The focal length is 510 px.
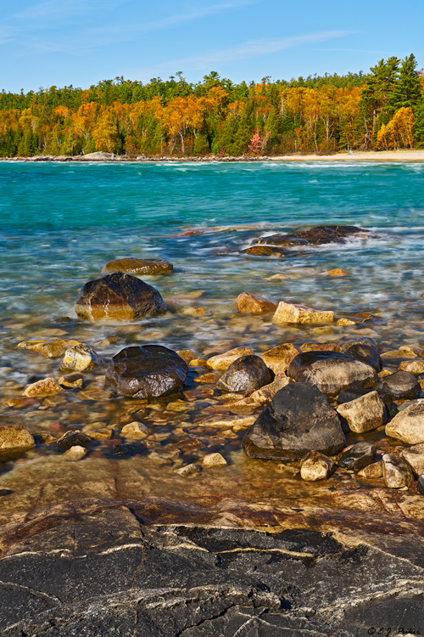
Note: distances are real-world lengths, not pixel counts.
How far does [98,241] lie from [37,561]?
45.0 feet

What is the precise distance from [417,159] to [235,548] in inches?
3413

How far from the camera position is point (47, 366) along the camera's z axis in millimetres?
5434

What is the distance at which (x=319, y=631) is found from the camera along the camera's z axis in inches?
72.9

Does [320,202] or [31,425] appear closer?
[31,425]

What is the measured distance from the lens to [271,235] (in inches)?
609

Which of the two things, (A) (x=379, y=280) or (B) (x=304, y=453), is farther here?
(A) (x=379, y=280)

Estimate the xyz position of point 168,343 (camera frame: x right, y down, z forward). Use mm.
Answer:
(-537, 308, 6246)

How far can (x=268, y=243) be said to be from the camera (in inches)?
542

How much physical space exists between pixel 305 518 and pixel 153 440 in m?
1.51

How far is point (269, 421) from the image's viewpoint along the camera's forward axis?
372cm

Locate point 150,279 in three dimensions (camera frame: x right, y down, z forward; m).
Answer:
(-1.21, -0.78, 10.02)

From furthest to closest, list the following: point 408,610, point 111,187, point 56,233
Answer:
point 111,187 → point 56,233 → point 408,610

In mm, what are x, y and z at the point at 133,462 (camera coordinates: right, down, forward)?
(-549, 1006, 3553)

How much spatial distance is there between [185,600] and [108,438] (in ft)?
6.79

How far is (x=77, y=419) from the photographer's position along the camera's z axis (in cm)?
426

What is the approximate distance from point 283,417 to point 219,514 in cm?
113

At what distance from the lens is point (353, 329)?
261 inches

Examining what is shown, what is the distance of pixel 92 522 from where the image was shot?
2615mm

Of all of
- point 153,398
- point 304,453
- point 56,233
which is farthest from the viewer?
point 56,233

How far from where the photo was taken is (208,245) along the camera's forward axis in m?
14.1

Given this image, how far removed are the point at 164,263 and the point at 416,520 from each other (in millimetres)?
8455

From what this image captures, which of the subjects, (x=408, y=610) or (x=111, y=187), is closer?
(x=408, y=610)
